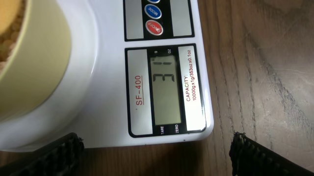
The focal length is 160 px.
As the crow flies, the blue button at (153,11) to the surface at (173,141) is 103 mm.
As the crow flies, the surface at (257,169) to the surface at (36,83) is 121 mm.
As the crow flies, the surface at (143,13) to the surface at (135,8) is 8 mm.
